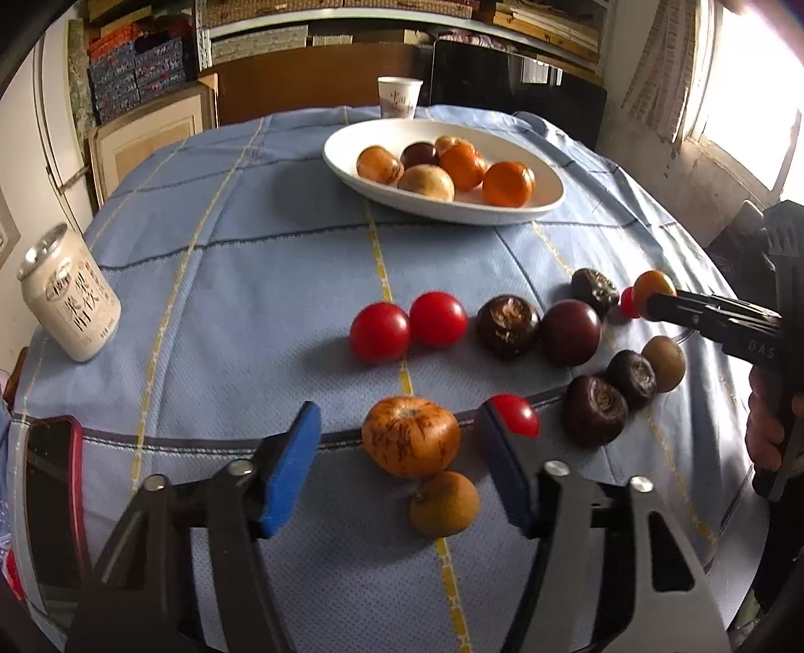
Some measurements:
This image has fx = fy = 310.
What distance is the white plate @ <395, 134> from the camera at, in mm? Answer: 339 mm
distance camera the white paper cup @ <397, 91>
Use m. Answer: 0.37 m
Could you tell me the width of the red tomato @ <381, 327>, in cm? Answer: 3 cm
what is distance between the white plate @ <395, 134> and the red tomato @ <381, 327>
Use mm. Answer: 314 mm
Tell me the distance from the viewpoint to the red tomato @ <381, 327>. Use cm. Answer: 15 cm
